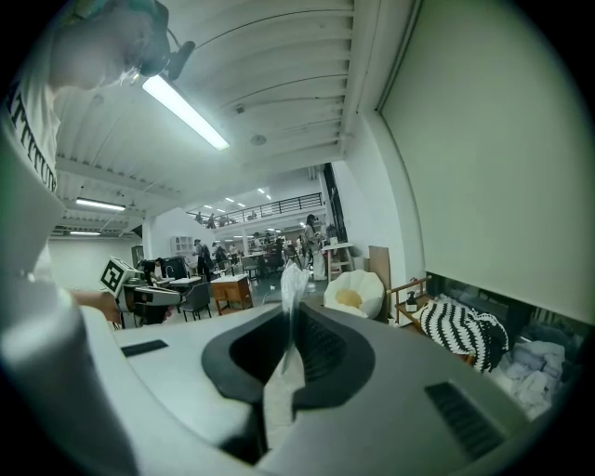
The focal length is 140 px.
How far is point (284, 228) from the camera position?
4396 millimetres

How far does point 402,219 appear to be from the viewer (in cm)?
117.6

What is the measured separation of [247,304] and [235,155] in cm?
278.3

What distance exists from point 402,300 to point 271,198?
4.240 meters

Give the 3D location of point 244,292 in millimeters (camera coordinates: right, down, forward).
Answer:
(-950, 1063, 2471)

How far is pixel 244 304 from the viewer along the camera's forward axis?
7.739ft

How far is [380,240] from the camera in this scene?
1.691 meters

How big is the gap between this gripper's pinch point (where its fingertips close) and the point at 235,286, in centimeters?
258.1

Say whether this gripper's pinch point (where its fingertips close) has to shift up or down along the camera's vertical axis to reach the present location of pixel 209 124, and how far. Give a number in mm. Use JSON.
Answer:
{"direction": "up", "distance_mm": 1224}

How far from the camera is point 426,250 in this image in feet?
3.491

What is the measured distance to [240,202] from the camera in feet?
14.031

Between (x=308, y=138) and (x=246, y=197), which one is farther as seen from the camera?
(x=246, y=197)

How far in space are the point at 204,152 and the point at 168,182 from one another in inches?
53.54

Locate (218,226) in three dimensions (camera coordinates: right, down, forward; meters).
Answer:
(-2.559, -0.322, 4.317)

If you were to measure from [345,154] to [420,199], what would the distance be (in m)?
1.802

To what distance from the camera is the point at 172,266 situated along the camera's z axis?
10.694 ft

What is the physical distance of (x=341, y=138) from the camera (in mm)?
1969

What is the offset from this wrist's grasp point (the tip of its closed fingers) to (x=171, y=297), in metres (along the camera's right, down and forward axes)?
(-0.270, 0.084, 0.134)

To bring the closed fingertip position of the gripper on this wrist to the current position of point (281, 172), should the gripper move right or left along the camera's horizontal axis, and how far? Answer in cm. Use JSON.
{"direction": "left", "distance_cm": 26.8}

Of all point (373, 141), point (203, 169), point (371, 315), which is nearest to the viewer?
point (373, 141)

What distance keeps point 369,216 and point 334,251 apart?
1.062 metres

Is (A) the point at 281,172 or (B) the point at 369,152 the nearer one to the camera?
(B) the point at 369,152

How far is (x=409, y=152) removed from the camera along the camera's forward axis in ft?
3.300

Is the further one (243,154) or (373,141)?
(243,154)

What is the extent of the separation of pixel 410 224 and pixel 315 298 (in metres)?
1.867

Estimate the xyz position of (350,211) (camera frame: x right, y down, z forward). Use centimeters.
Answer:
(120.5, -54.4, 296.4)

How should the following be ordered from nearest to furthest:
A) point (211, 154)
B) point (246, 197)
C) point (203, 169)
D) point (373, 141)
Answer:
point (373, 141), point (211, 154), point (203, 169), point (246, 197)
